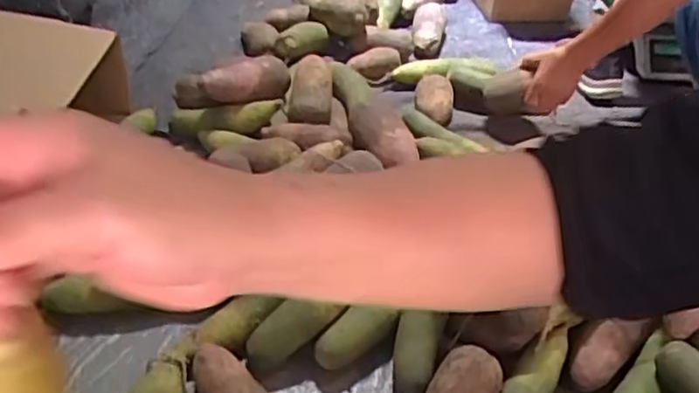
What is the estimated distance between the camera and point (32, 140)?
229 millimetres

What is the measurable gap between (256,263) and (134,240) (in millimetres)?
50

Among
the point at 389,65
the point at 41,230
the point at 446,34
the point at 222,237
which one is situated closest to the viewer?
the point at 41,230

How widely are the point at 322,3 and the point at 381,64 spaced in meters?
0.24

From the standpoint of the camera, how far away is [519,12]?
5.842 feet

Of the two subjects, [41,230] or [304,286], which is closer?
[41,230]

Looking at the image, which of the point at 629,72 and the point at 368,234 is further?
the point at 629,72

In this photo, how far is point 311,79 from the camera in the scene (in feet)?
3.81

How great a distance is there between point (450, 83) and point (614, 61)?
0.38 metres

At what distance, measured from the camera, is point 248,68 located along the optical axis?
117.8 centimetres

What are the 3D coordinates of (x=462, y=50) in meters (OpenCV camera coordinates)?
(0.264, -0.342, 1.579)

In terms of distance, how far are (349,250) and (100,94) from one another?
1.01 m

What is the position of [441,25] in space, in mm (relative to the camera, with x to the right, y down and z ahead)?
(207, -384, 1518)

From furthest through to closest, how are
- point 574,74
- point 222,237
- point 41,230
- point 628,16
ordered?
point 574,74 > point 628,16 > point 222,237 > point 41,230

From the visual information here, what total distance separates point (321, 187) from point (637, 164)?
13.5cm

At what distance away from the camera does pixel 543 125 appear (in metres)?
1.33

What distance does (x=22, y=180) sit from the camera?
0.749ft

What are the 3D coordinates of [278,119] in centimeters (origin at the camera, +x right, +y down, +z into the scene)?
(-12.6, -13.6, 119.2)

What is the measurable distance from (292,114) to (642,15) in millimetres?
589

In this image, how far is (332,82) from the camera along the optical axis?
1.20 metres

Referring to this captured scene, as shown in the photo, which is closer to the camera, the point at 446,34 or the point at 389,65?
the point at 389,65

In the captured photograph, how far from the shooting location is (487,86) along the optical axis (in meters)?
1.30

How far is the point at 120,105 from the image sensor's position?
1.22 meters
